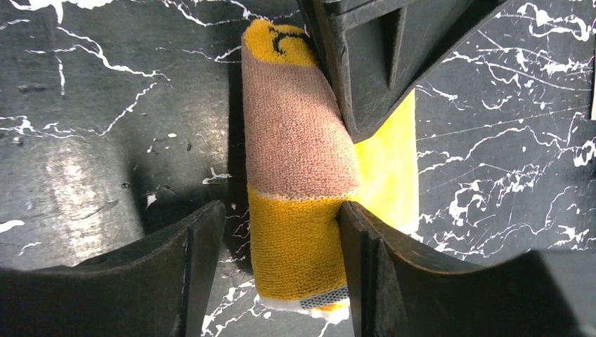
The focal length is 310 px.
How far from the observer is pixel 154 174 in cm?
15.5

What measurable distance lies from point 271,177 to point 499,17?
253 mm

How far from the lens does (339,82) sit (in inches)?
4.74

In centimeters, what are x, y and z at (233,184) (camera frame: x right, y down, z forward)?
(-3.7, 0.8, 17.2)

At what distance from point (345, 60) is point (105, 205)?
0.13m

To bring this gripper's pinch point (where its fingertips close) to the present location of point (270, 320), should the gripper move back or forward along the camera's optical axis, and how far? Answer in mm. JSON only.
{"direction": "forward", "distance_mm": 39}

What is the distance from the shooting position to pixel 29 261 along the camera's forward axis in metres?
0.14

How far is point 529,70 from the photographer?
0.909 ft

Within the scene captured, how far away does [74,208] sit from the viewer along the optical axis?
14.2 cm

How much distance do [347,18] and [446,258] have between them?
0.07m

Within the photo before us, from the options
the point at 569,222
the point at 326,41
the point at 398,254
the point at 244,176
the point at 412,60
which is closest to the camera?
the point at 398,254

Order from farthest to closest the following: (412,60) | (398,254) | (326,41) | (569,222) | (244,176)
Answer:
(569,222)
(244,176)
(412,60)
(326,41)
(398,254)

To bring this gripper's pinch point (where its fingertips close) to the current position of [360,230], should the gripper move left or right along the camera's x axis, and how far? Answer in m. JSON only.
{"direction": "right", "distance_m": 0.029}

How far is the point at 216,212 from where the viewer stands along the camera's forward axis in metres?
0.13

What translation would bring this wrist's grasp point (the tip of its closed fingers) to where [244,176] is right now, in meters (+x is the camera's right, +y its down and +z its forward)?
(-0.023, -0.014, 0.025)

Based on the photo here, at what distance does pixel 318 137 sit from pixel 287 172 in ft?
0.07

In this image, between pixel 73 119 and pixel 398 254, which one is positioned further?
pixel 73 119

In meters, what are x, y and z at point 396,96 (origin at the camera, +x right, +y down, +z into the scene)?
(0.045, -0.035, 0.140)

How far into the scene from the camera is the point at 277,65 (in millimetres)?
144

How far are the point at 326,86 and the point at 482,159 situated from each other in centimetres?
18.3

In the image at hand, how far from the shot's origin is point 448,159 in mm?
242

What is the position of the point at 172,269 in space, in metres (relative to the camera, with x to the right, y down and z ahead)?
(-0.034, 0.026, 0.082)

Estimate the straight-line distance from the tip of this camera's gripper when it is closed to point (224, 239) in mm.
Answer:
46

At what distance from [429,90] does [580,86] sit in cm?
21.5

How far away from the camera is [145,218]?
155mm

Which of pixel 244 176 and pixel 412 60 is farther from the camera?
pixel 244 176

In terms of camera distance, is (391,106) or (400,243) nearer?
(400,243)
